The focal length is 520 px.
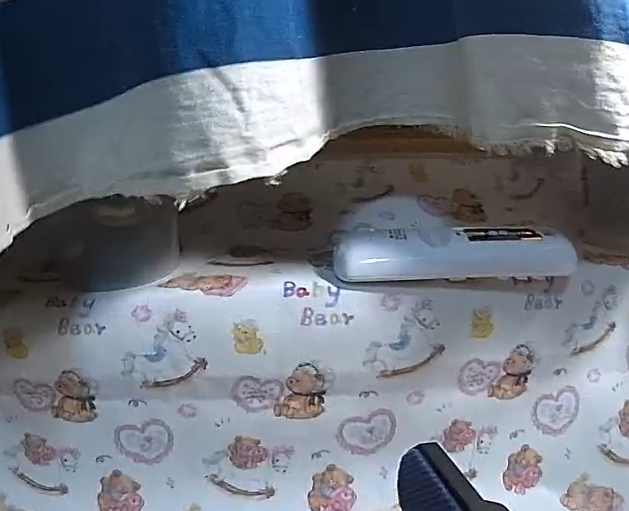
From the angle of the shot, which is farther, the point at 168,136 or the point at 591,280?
the point at 591,280

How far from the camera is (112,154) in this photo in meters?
0.21

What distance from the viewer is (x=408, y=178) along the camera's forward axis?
1.277 feet

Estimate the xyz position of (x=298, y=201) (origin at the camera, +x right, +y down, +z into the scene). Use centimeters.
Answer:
(-1.1, -3.9, 36.8)

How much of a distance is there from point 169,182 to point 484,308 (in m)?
0.18

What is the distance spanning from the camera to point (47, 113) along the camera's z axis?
0.678 ft

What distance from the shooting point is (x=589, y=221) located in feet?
1.10

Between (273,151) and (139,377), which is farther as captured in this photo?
(139,377)

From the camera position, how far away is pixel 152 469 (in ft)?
0.92

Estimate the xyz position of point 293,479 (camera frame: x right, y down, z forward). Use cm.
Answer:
(-0.9, 13.4, 29.1)

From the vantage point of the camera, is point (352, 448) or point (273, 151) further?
point (352, 448)

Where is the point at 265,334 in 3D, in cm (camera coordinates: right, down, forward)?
(-2.5, 4.1, 26.6)

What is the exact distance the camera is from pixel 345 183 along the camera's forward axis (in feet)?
1.25

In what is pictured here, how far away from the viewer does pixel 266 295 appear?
10.48 inches

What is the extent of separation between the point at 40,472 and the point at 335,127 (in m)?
0.28

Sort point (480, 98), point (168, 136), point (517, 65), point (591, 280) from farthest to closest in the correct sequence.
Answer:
point (591, 280)
point (480, 98)
point (517, 65)
point (168, 136)

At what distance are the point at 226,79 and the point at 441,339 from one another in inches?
6.99

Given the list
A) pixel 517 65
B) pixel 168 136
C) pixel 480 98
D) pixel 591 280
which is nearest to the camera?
pixel 168 136

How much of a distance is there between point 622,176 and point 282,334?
0.25 m

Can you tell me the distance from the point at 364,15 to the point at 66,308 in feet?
0.78

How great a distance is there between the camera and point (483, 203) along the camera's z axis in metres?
0.38

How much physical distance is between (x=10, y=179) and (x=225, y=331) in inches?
5.19

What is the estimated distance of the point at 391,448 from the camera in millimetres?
297
